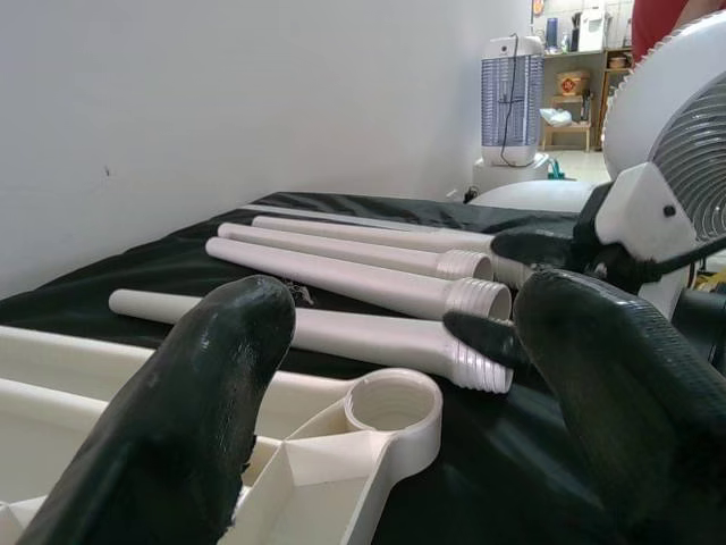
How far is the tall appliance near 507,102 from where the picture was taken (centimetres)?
About 120.5 centimetres.
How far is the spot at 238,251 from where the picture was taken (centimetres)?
About 52.6 centimetres.
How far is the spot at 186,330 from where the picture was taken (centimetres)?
About 7.1 centimetres.
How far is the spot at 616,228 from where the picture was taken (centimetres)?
About 20.6 centimetres.
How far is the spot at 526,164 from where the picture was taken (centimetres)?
About 123.8 centimetres.
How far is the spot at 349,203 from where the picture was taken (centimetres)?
About 72.2 centimetres.
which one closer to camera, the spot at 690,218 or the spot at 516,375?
The spot at 690,218.
